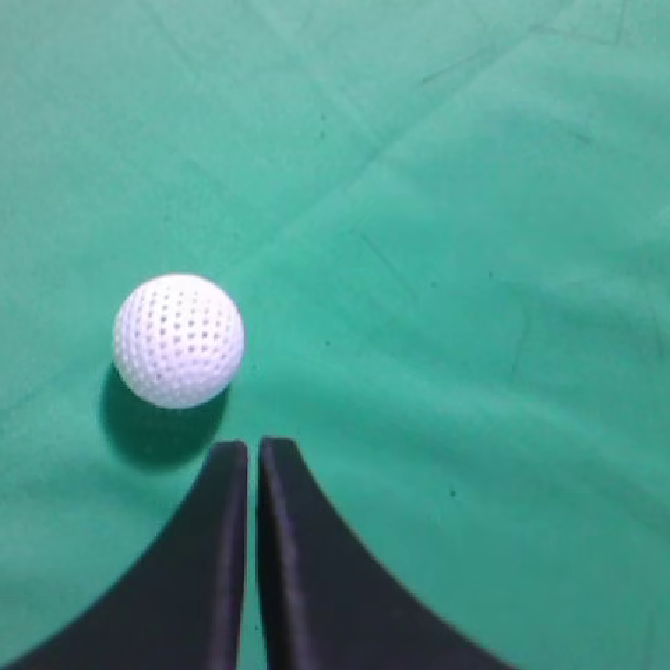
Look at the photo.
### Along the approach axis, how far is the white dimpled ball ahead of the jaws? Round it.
8 cm.

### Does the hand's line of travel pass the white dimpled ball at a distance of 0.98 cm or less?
No.

